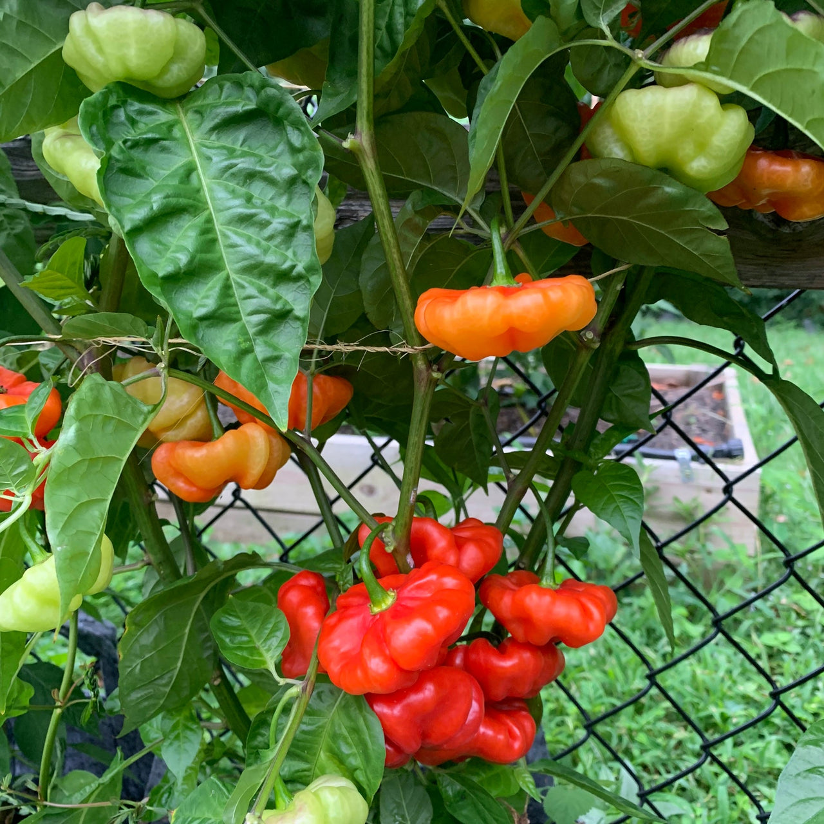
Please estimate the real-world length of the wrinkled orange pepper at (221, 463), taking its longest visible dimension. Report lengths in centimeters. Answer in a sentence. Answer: The longest visible dimension of the wrinkled orange pepper at (221, 463) is 5 centimeters.
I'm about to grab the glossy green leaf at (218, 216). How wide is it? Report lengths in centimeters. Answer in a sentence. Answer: The span of the glossy green leaf at (218, 216) from edge to edge is 6 centimeters.
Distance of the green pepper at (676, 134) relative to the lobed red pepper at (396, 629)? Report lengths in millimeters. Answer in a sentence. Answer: The Euclidean distance from the lobed red pepper at (396, 629) to the green pepper at (676, 134) measures 185 millimeters.
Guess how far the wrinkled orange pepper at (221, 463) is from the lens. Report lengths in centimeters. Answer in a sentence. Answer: The distance from the camera to the wrinkled orange pepper at (221, 463) is 46 centimeters.
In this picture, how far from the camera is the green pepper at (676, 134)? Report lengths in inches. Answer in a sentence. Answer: In camera coordinates, the green pepper at (676, 134) has a depth of 15 inches.
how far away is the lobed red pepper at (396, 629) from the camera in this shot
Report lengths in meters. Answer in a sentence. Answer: From the lens, the lobed red pepper at (396, 629) is about 0.40 meters away.
